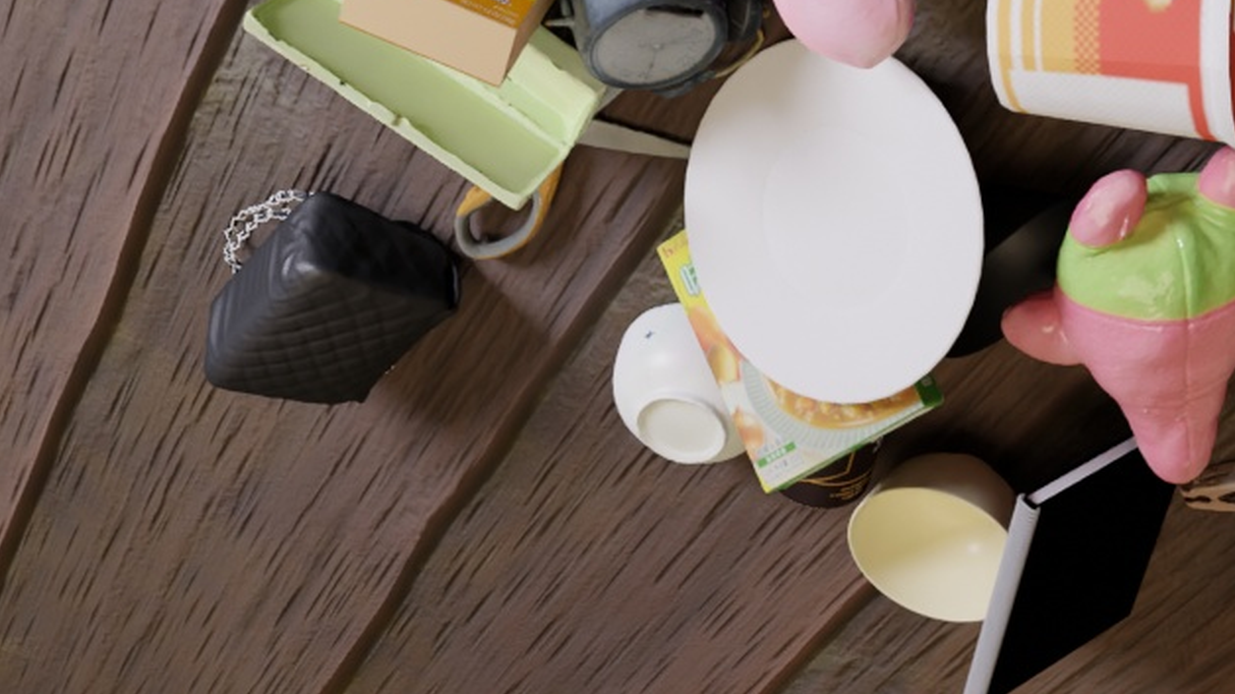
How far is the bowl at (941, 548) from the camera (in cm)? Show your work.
Opposite edges: (846, 538), (1008, 538)
Actual size ≈ 10.6 cm
Size in pixels = 1008 − 846 = 162 px
Focal length ≈ 1800 px
Distance from the camera = focal length × actual size / size in pixels = 1800 × 10.6 / 162 = 117.8 cm
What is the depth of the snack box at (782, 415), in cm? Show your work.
Opposite edges: (676, 231), (802, 482)
Actual size ≈ 16.8 cm
Size in pixels = √((802 − 676)² + (482 − 231)²) = 281 px
Distance from the camera = focal length × actual size / size in pixels = 1800 × 16.8 / 281 = 107.6 cm
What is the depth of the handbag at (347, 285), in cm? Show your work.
Opposite edges: (213, 300), (459, 300)
Actual size ≈ 16.1 cm
Size in pixels = 459 − 213 = 246 px
Distance from the camera = focal length × actual size / size in pixels = 1800 × 16.1 / 246 = 117.8 cm
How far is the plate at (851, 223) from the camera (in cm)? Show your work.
Opposite edges: (801, 43), (801, 395)
Actual size ≈ 20.0 cm
Size in pixels = 395 − 43 = 352 px
Distance from the camera = focal length × actual size / size in pixels = 1800 × 20.0 / 352 = 102.3 cm
